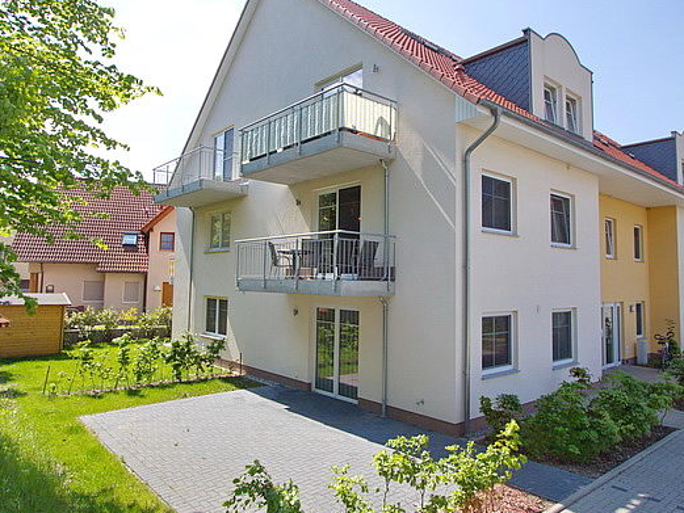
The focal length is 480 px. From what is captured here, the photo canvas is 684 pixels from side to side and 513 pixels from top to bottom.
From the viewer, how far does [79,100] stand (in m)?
7.20

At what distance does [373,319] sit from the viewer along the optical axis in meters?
10.3

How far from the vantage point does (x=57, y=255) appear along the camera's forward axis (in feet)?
77.3

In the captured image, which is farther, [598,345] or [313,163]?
[598,345]

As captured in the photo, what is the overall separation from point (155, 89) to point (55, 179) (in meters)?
3.25

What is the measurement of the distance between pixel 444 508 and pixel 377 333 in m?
5.16

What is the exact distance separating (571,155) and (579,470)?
7125 mm

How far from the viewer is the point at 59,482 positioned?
19.6ft

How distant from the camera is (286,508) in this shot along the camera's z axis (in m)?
4.01

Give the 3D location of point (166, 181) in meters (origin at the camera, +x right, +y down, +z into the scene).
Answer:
(-6.11, -2.62, 16.68)

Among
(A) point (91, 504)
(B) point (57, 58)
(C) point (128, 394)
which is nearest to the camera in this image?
(A) point (91, 504)

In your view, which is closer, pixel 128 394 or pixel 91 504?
pixel 91 504

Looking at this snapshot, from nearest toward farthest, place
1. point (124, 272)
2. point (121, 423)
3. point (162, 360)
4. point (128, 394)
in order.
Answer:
point (121, 423), point (128, 394), point (162, 360), point (124, 272)

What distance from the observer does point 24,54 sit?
617 cm

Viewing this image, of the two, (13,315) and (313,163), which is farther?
(13,315)

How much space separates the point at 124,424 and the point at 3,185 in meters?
5.53

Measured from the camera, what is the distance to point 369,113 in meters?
10.2

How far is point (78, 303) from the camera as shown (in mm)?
24209

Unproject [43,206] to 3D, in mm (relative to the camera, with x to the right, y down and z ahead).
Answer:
(-3873, -656, 6248)

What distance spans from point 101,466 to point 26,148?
4574mm

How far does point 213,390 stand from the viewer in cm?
1230

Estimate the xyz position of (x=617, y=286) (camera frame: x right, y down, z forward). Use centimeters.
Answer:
(904, 97, 1592)

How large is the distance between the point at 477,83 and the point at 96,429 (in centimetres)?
1070
